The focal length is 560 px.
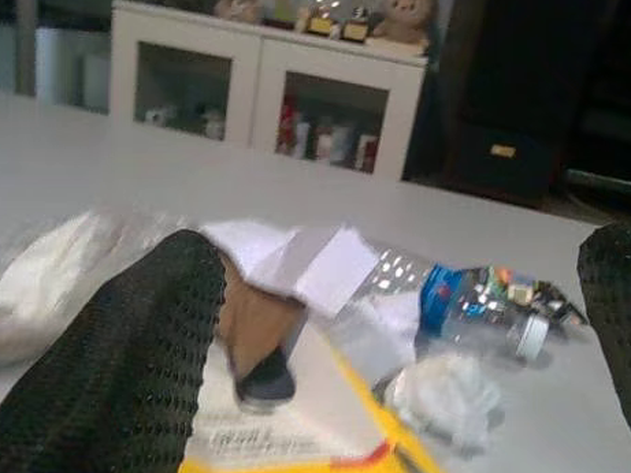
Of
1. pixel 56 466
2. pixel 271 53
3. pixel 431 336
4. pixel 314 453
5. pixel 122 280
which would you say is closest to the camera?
pixel 56 466

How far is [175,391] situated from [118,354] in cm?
1.7

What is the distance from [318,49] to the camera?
1160 mm

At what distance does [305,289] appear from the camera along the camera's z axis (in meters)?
0.28

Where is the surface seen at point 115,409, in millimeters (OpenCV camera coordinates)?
(-22, 19, 65)

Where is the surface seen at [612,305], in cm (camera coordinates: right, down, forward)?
(4.8, 1.1, 8.7)

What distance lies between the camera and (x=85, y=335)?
0.07 m

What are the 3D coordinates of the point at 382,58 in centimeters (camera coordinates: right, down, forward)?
(14.0, -37.1, 113.5)

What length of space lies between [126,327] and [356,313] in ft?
0.98

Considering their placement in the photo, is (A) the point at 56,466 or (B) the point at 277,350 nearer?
(A) the point at 56,466

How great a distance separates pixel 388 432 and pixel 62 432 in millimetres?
201

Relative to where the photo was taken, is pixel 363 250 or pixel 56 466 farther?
pixel 363 250

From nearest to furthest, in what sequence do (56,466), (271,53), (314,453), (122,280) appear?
(56,466) → (122,280) → (314,453) → (271,53)

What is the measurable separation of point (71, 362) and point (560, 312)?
1.370ft

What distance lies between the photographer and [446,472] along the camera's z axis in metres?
0.28

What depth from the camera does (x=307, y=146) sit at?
4.294 feet

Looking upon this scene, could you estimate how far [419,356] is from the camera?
37.8cm

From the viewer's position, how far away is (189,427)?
0.09 m

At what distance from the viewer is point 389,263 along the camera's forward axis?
41.3 cm

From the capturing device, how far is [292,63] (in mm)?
1182

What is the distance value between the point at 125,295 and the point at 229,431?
0.624ft

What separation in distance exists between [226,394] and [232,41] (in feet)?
3.46

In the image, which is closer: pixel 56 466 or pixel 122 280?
pixel 56 466
